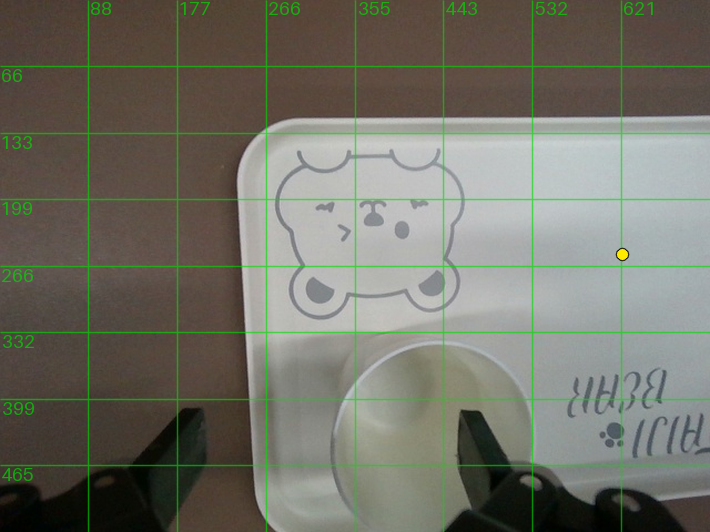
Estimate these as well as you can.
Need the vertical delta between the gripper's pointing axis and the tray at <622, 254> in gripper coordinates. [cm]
6.4 up

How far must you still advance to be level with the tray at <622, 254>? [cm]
9.6

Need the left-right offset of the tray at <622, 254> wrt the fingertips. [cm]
16.7 right

